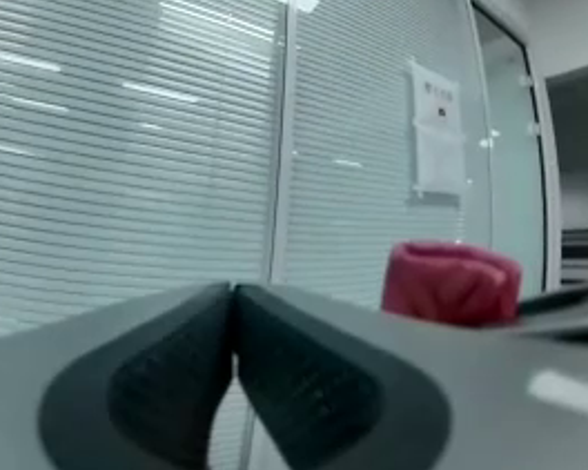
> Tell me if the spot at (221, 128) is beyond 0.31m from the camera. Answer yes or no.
yes
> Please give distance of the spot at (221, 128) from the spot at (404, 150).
0.691m
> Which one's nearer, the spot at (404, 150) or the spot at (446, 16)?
the spot at (404, 150)
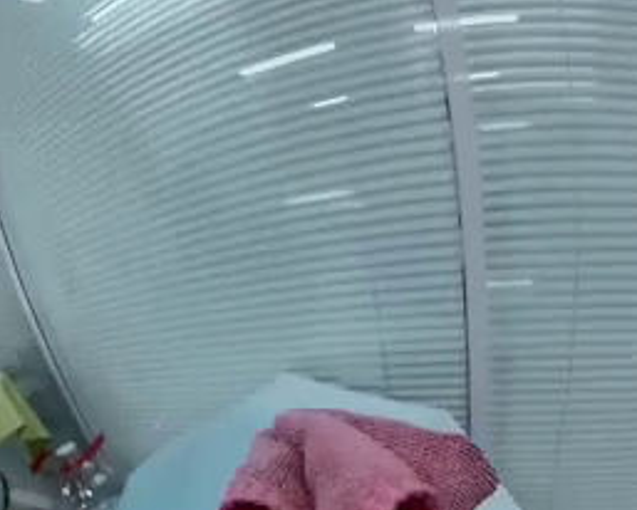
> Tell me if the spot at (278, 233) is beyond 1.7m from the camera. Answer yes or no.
no
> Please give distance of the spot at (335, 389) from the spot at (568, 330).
0.425m
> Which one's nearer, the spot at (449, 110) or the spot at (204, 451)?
the spot at (204, 451)
